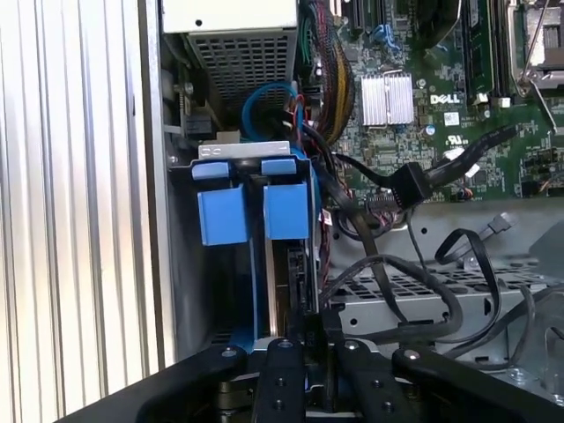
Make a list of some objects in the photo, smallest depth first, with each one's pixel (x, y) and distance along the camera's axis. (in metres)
1. black cable connector: [411, 187]; 0.122 m
2. blue plastic drive bracket: [223, 221]; 0.167 m
3. blue plastic drive bracket: [285, 207]; 0.168 m
4. silver heat sink: [242, 46]; 0.174 m
5. black cable: [524, 339]; 0.184 m
6. black cable: [539, 297]; 0.195 m
7. black cable: [328, 183]; 0.206 m
8. black cable: [408, 332]; 0.215 m
9. multicolored wire bundle: [337, 77]; 0.225 m
10. blue cable: [246, 113]; 0.232 m
11. black cable: [480, 254]; 0.236 m
12. silver heat sink: [387, 99]; 0.298 m
13. black cable: [380, 181]; 0.302 m
14. black cable: [341, 221]; 0.304 m
15. green motherboard: [523, 166]; 0.309 m

